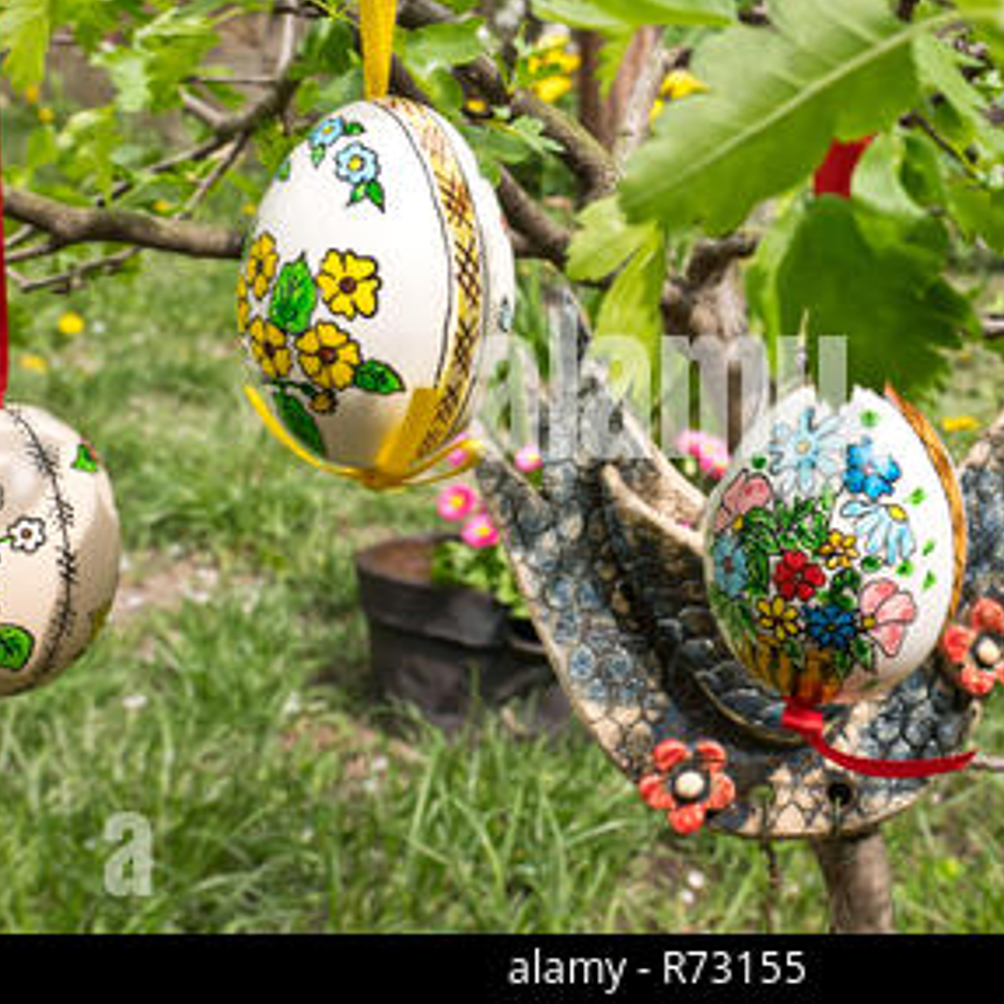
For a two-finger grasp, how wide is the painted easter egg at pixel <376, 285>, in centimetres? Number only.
4.7
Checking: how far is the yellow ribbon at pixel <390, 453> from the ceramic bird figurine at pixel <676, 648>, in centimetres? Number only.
9.3
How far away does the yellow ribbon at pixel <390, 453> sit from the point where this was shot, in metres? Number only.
0.355
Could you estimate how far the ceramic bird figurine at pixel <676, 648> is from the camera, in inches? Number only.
16.6
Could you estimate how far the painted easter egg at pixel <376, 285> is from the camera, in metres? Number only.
0.344
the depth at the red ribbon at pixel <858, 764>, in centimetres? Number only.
38.3
